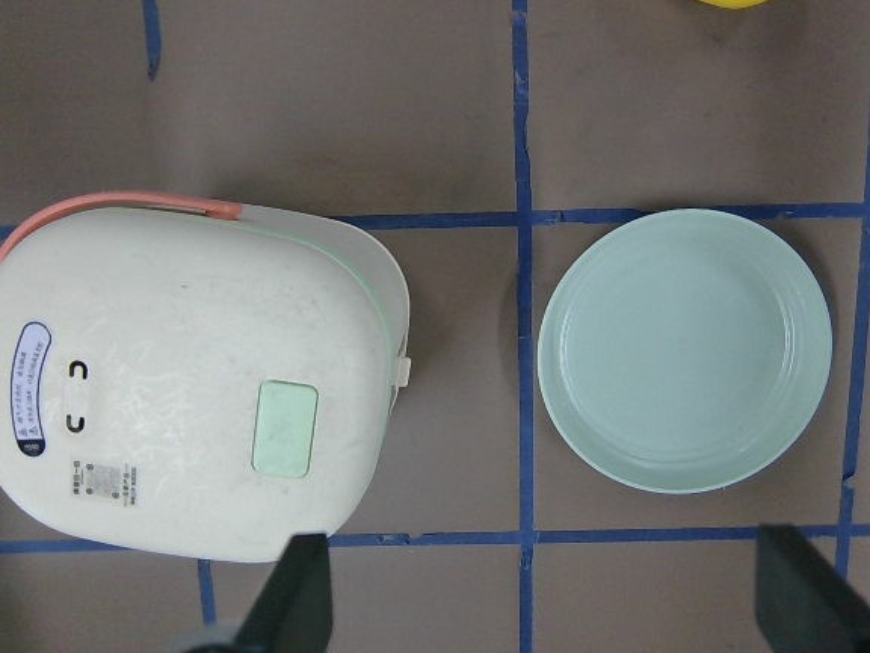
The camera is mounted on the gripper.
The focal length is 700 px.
Question: State whether the green plate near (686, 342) appears left or right of the gripper.
Answer: right

Question: From the camera, how far is the green plate in cm?
Answer: 48.9

